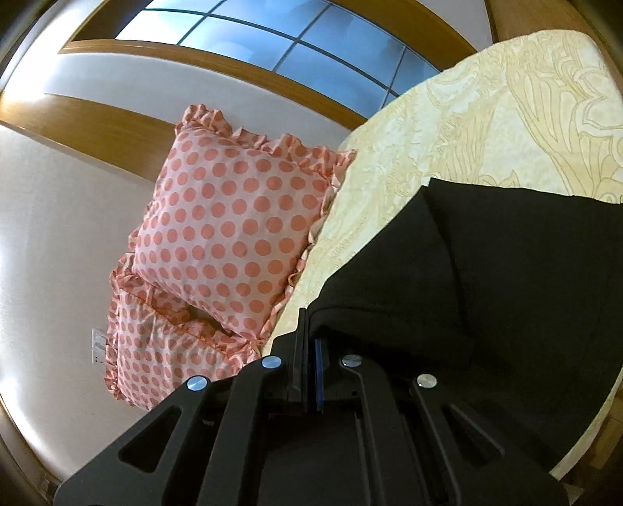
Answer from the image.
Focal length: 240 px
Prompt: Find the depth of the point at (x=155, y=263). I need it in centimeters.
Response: 42.8 centimeters

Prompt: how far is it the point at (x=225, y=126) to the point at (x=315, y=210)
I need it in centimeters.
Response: 32.3 centimeters

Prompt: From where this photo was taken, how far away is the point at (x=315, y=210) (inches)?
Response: 16.4 inches

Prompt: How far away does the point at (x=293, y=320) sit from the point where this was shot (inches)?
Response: 14.1 inches

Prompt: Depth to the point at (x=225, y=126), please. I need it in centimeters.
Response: 49.2 centimeters

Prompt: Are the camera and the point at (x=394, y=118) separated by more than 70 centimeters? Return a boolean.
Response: false

